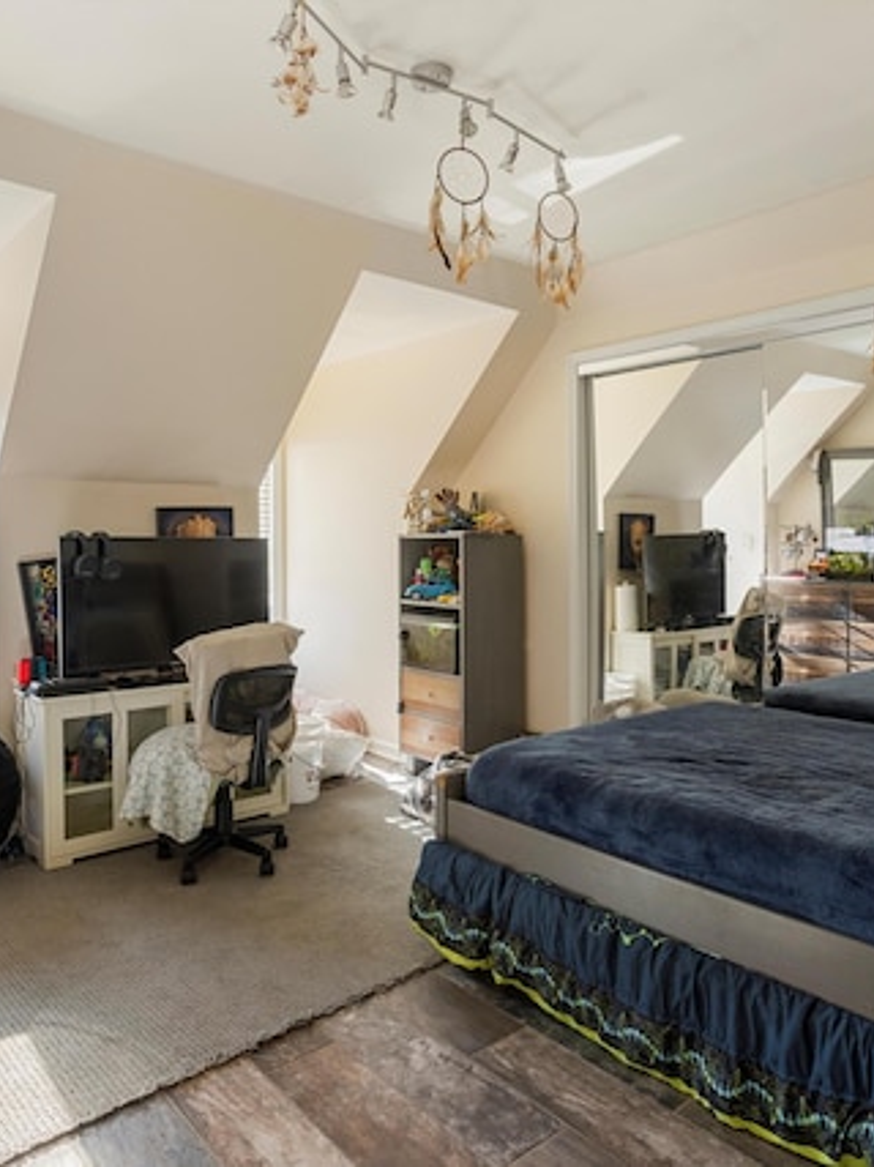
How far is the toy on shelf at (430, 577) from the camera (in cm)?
460.9
